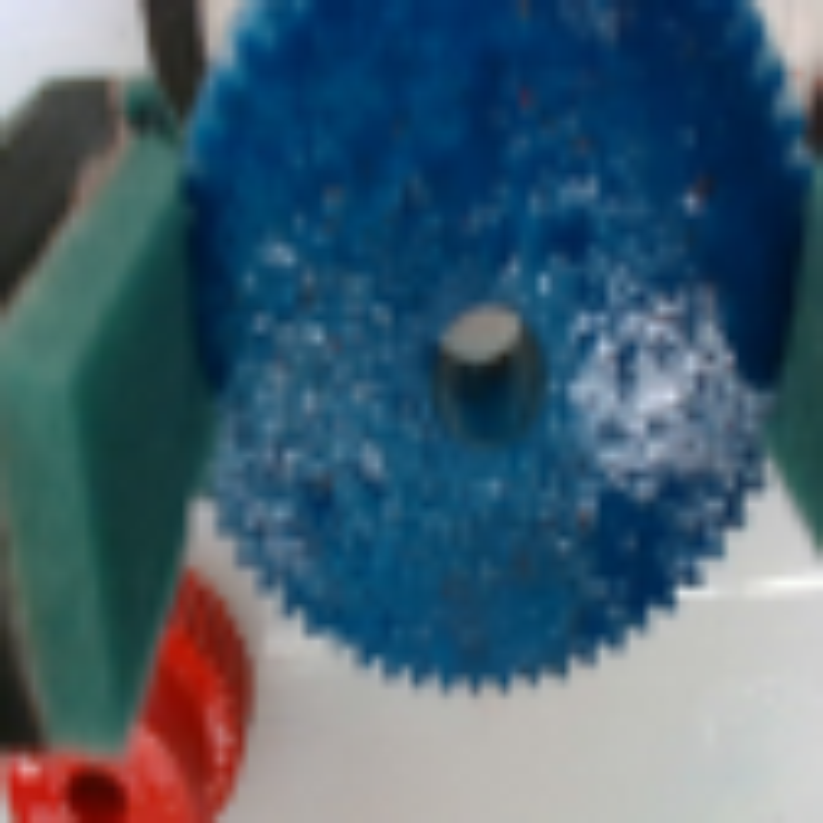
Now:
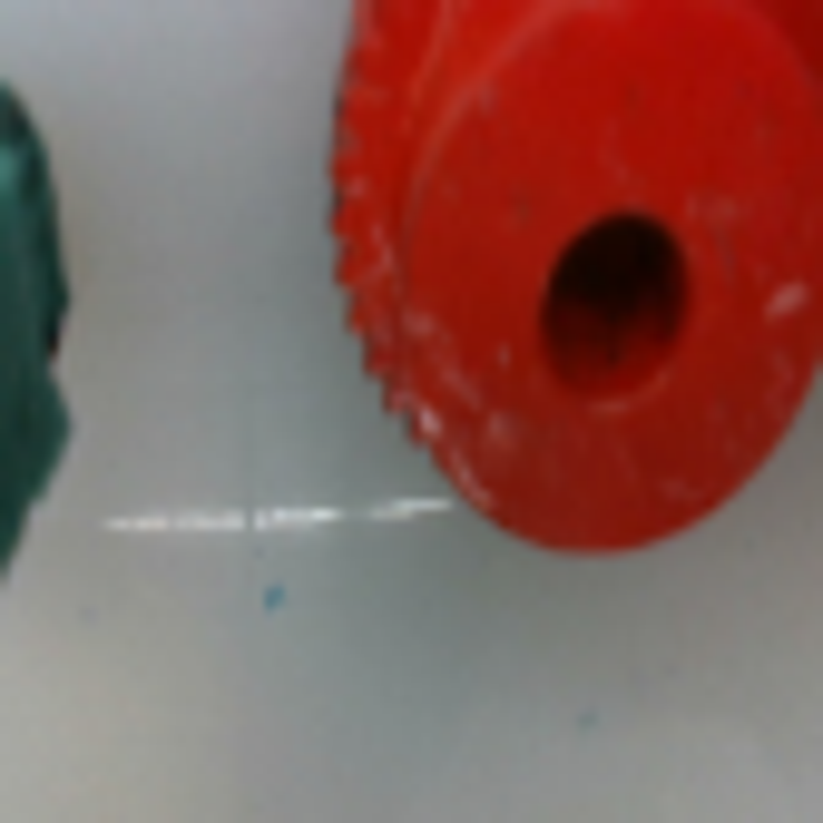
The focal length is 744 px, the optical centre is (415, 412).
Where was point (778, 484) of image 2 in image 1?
out of view
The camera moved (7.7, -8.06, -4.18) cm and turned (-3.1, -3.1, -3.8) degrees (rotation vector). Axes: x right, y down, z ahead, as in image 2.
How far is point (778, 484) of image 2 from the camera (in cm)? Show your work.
Same point in image 1: out of view, so can't triangulate
Estimated depth ≈ 34.5 cm
